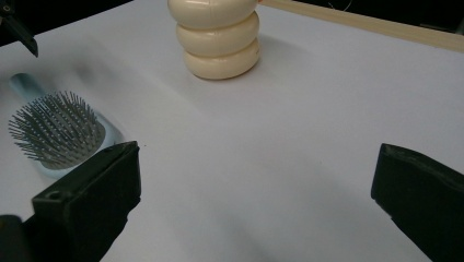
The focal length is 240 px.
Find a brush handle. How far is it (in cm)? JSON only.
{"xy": [24, 85], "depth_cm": 33.2}
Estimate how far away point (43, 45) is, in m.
0.458
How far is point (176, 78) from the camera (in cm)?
31.9
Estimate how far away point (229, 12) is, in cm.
24.0
